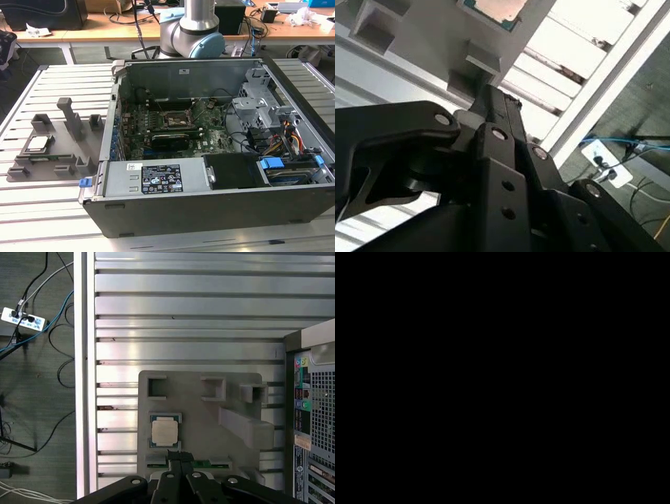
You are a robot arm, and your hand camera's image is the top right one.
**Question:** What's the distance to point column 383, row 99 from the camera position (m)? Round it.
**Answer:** 0.38 m

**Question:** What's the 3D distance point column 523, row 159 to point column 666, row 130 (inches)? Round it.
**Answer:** 54 in

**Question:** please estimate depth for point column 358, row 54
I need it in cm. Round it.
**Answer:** 35 cm

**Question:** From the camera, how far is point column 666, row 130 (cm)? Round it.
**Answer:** 137 cm

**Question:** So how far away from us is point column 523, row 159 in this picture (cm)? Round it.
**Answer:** 13 cm

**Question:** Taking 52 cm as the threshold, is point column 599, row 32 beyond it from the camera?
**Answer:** no

